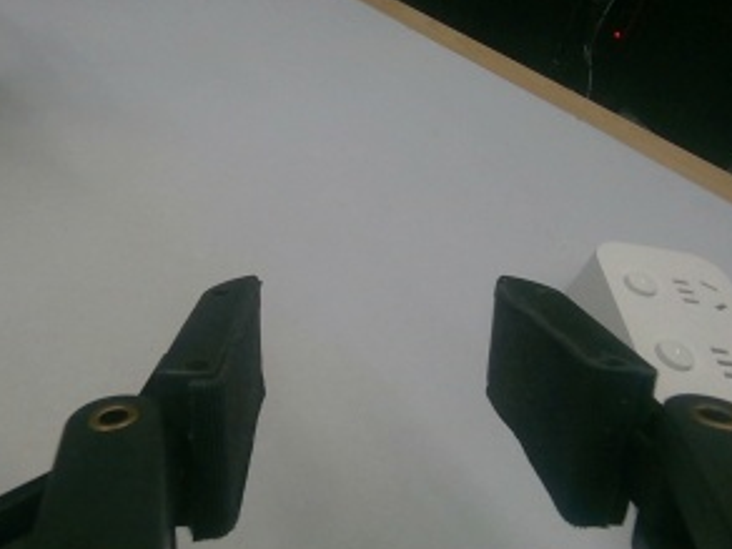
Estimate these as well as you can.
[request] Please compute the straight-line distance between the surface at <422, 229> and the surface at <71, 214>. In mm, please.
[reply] My estimate is 186 mm.
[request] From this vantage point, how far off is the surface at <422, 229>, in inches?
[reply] Somewhere near 12.2 in.
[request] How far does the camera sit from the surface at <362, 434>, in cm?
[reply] Looks like 20.8 cm.
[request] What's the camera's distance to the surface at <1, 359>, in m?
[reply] Somewhere near 0.196 m.
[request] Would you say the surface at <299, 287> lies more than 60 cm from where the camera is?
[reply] Nope.
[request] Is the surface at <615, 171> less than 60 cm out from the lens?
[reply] Yep.
